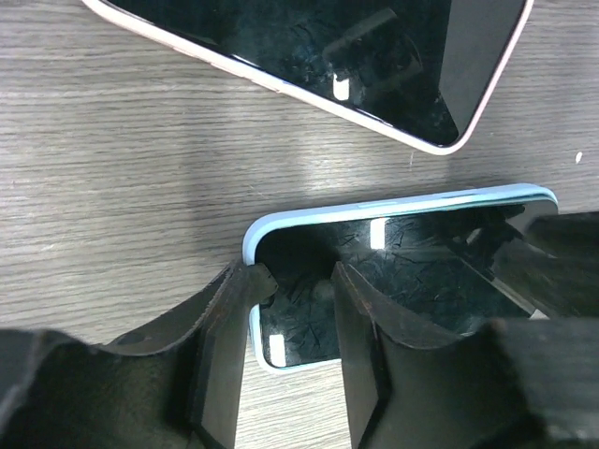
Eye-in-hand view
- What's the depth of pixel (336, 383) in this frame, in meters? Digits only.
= 0.194
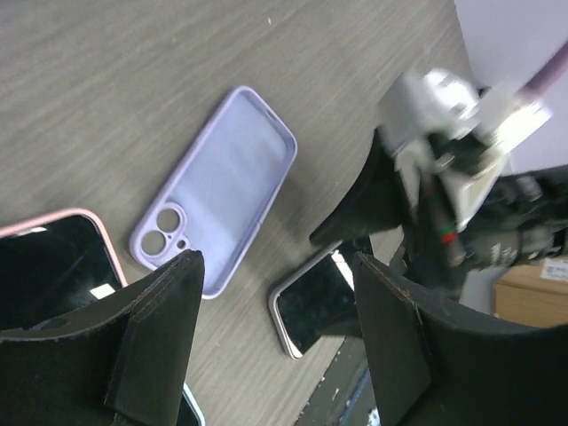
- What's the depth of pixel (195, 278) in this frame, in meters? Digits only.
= 0.136
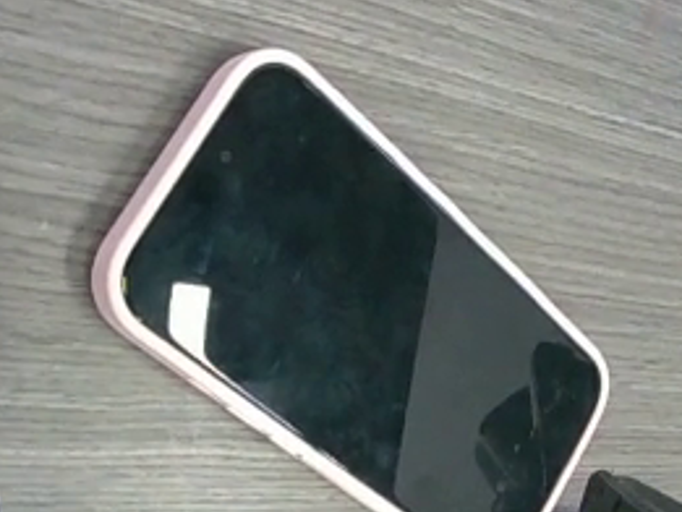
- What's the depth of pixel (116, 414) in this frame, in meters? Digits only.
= 0.228
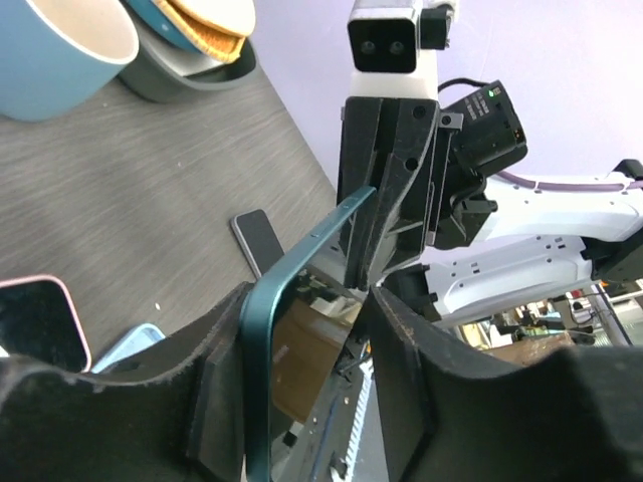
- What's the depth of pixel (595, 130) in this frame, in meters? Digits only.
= 0.672
